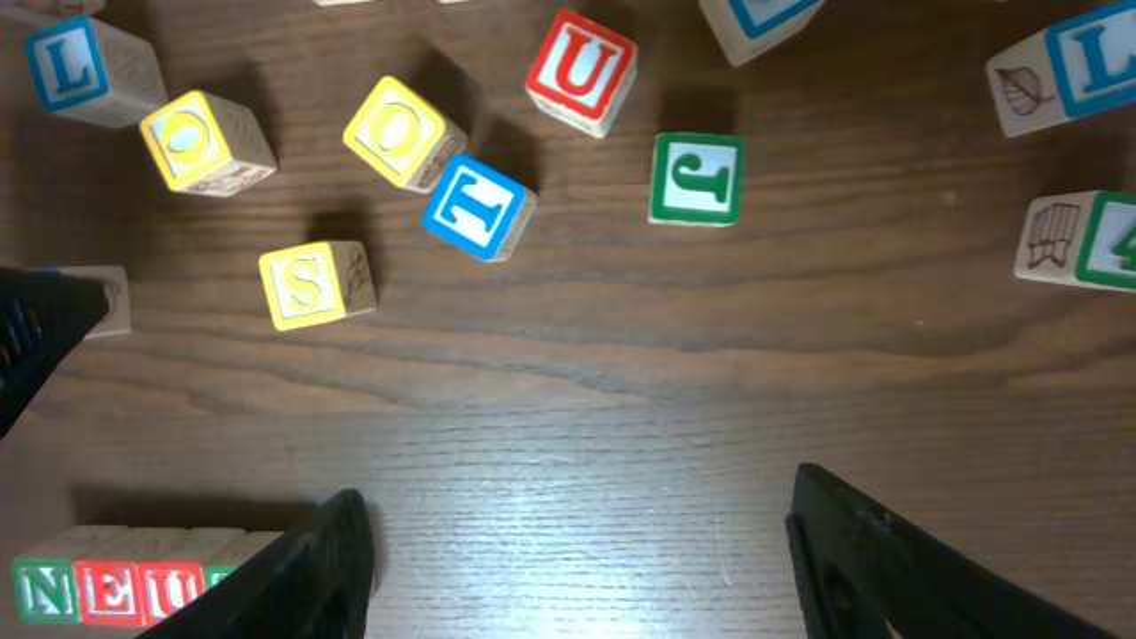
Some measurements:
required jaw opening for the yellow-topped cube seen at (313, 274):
3.9 centimeters.
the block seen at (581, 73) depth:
19.8 centimeters.
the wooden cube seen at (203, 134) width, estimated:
4.1 centimeters.
